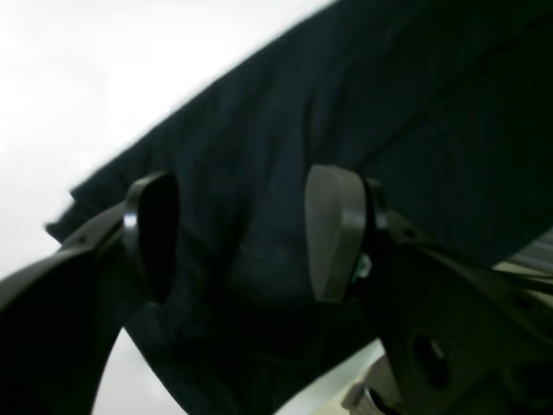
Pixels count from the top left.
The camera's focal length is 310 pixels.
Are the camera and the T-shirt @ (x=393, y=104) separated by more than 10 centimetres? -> Yes
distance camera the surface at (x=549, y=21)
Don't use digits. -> Twenty-five centimetres
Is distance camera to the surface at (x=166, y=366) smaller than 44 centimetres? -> Yes
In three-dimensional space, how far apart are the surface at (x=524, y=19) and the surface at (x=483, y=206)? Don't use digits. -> Fourteen centimetres
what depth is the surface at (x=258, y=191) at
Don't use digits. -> Twenty-one centimetres
